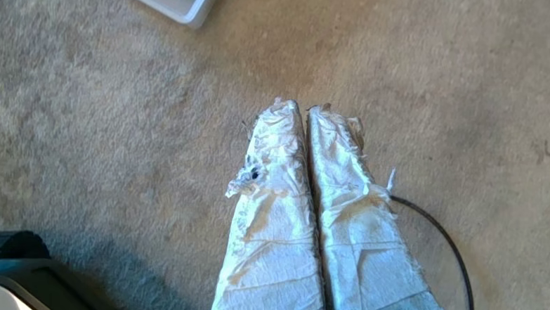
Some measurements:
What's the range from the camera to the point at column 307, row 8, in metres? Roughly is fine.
Around 0.57 m.
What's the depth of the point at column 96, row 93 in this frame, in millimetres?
Around 574 mm.
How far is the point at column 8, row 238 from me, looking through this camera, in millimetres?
Around 488 mm.
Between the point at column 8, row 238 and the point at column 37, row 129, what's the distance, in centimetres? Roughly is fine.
Around 15 cm.
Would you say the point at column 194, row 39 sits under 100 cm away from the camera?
Yes.
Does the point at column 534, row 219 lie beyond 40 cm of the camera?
Yes.
